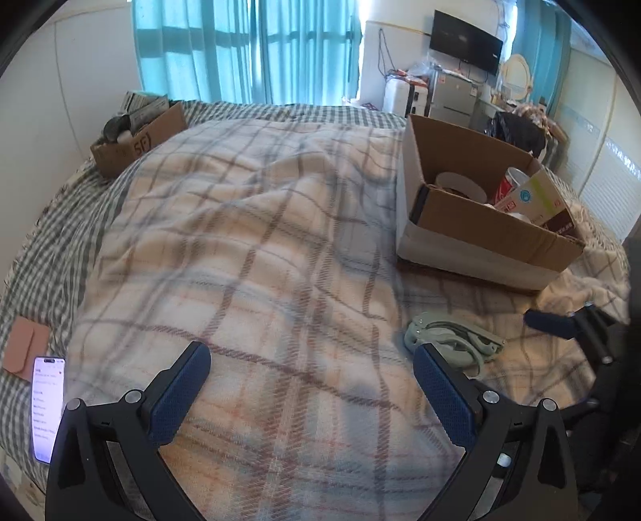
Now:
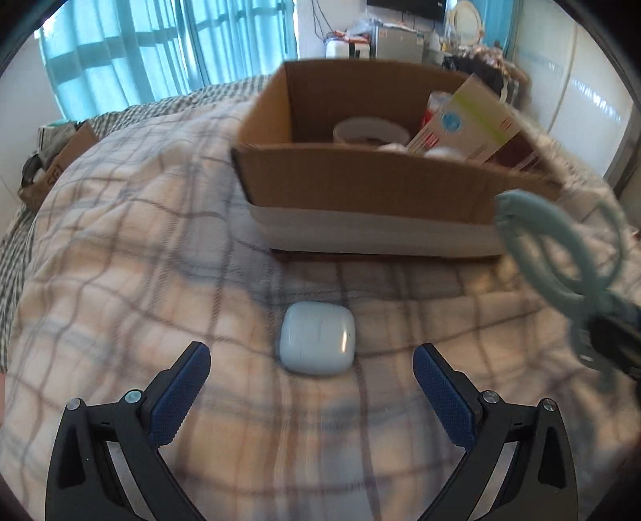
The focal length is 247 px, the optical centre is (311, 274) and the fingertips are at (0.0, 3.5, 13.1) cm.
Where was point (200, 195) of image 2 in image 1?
[349, 205]
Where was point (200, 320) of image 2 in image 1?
[356, 302]
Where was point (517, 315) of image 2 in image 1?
[547, 332]
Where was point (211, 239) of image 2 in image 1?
[361, 241]
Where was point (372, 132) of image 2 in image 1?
[459, 185]
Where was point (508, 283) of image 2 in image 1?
[542, 310]
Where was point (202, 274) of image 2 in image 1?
[355, 267]
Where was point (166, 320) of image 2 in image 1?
[334, 296]
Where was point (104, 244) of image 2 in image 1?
[267, 219]
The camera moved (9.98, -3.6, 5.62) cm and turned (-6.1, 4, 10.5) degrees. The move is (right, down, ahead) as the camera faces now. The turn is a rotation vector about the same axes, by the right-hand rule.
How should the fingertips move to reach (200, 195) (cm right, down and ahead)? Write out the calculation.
Same point in image 1: (349, 205)
Lens distortion: too large to triangulate
Depth by eye ≈ 18.5 cm
Right of the camera ≈ -9.3 cm
Down from the camera ≈ -6.6 cm
Offset = (right, down, depth) - fingertips = (-9.3, -6.6, 18.5) - (0.0, 3.5, 13.1) = (-9.3, -10.1, 5.4) cm
Would closing now pinch that exact spot? no
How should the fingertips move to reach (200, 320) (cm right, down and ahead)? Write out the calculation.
Same point in image 1: (356, 302)
Lens distortion: too large to triangulate
Depth by eye ≈ 15.2 cm
Right of the camera ≈ -7.5 cm
Down from the camera ≈ 3.1 cm
Offset = (right, down, depth) - fingertips = (-7.5, 3.1, 15.2) - (0.0, 3.5, 13.1) = (-7.5, -0.4, 2.1) cm
Would closing now pinch that exact spot? no
